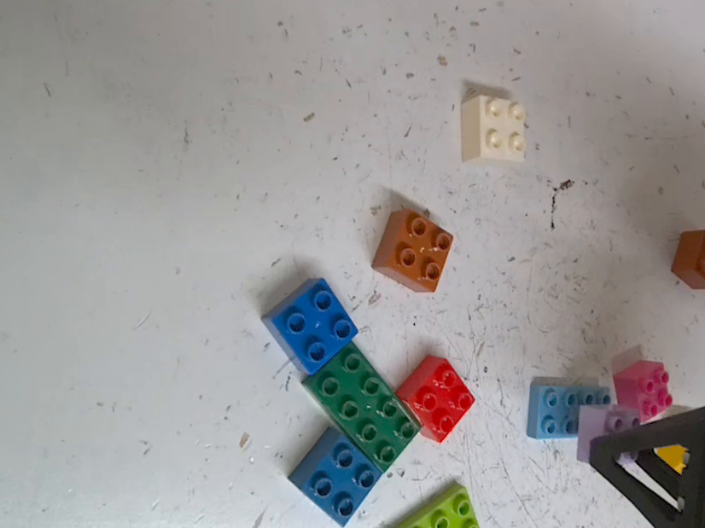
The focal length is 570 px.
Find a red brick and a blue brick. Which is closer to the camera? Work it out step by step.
Red brick: at (436, 398), depth ≈ 30.6 cm
Blue brick: at (314, 322), depth ≈ 26.9 cm
Compare the depths: 26.9 < 30.6
Answer: blue brick
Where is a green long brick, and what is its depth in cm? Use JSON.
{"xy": [364, 406], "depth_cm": 29.3}
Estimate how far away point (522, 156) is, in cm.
32.9
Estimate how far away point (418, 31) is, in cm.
31.2
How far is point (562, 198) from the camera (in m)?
0.370
